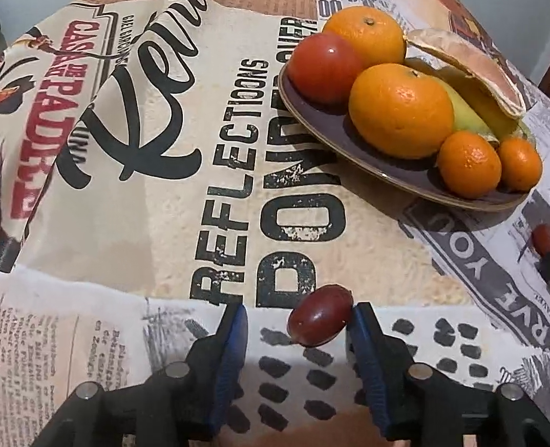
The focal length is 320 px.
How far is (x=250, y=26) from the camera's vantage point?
0.926 feet

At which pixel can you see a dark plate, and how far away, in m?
(316, 119), 0.171 m

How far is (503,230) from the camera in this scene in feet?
0.512

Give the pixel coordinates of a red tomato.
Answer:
(324,66)

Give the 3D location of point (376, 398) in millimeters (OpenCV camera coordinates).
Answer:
(27, 48, 74)

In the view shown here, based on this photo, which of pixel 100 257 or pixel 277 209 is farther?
pixel 277 209

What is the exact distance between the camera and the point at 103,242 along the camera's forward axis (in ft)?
0.446

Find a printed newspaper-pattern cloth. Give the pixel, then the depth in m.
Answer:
[147,188], 0.157 m

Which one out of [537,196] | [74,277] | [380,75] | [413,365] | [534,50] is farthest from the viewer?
[534,50]

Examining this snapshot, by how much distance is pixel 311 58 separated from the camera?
0.171m

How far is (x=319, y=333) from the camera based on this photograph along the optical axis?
11.1 cm

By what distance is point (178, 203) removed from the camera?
0.155m

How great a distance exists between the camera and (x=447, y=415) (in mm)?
55

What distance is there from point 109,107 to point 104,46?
135mm

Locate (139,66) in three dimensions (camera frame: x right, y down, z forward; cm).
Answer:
(-10.2, -11.5, 19.7)

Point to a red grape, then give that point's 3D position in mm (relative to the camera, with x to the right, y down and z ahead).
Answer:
(319, 315), at (16, 34, 112)

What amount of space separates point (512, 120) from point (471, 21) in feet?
1.252

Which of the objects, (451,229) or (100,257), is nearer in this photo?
(100,257)

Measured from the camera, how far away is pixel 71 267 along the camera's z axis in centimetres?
12.4

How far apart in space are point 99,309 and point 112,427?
6.4 centimetres

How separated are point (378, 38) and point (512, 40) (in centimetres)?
196.5
